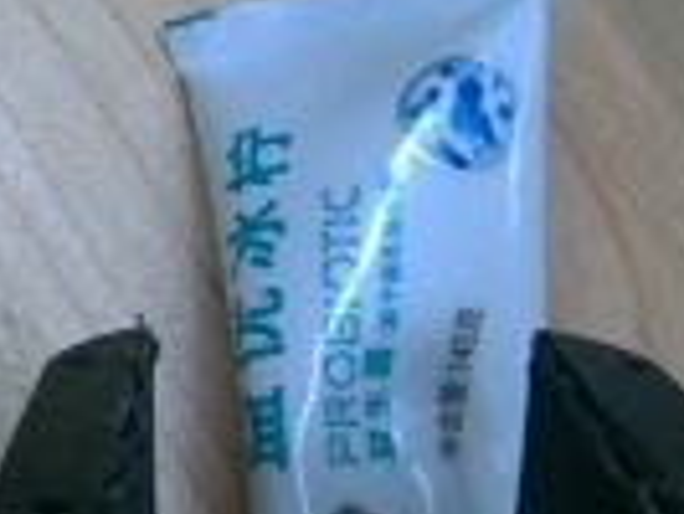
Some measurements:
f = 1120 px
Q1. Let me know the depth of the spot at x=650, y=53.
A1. 16 centimeters

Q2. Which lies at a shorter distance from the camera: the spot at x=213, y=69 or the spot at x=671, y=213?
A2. the spot at x=213, y=69

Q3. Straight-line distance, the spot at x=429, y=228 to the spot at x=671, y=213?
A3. 5 centimeters

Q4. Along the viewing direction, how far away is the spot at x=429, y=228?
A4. 11 centimeters

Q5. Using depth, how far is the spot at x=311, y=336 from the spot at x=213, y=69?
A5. 4 centimeters

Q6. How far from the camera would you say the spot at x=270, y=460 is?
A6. 11 centimeters

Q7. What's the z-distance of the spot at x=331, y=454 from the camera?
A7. 11 centimeters

